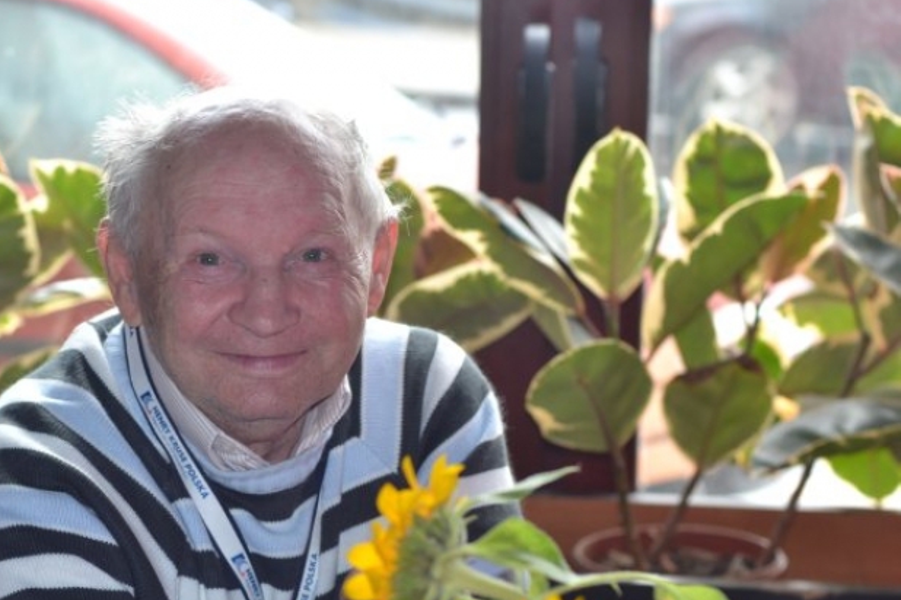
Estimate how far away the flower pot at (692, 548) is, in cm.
234.6
